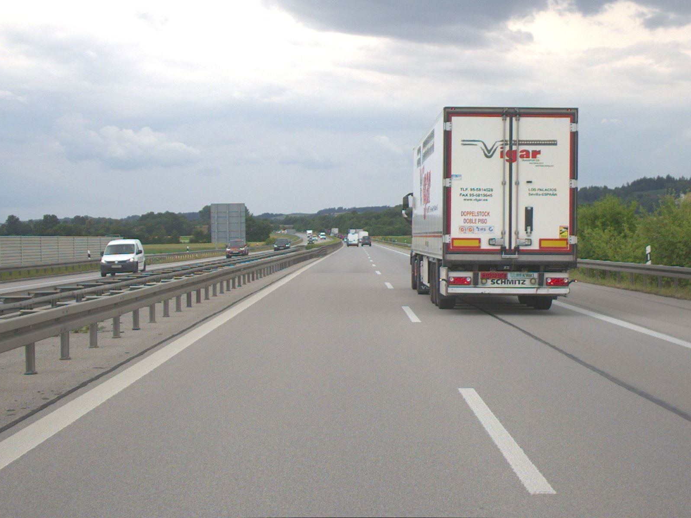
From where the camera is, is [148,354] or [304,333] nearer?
[148,354]

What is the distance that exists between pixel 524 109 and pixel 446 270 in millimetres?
7220

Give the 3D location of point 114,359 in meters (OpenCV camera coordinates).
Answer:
(-2.80, 1.22, 17.96)

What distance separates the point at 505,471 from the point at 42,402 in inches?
212

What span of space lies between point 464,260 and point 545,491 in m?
18.5

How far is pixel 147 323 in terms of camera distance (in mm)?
25334

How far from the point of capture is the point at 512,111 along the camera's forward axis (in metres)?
29.3

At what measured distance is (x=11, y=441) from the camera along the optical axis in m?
10.8

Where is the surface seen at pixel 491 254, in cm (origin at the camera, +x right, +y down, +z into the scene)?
(271, -8, 2741)

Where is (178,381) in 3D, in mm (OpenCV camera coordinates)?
(-1727, 1259, 15319)

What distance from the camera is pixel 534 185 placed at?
89.7ft

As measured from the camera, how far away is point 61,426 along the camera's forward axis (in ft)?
38.4

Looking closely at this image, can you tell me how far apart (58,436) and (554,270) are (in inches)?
696

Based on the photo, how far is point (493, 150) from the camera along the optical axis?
27.4 m

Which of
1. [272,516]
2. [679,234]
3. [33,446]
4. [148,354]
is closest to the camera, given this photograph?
[272,516]

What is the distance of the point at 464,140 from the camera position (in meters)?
27.0

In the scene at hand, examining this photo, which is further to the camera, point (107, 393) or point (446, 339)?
point (446, 339)

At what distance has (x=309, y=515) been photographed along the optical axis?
8.01 metres

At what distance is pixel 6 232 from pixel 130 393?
62.2 metres

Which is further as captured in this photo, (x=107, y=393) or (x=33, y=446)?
(x=107, y=393)

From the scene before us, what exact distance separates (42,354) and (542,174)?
43.2 feet

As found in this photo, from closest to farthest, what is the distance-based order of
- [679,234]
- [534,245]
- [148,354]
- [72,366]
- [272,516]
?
[272,516] < [72,366] < [148,354] < [534,245] < [679,234]

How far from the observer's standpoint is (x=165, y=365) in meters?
17.2
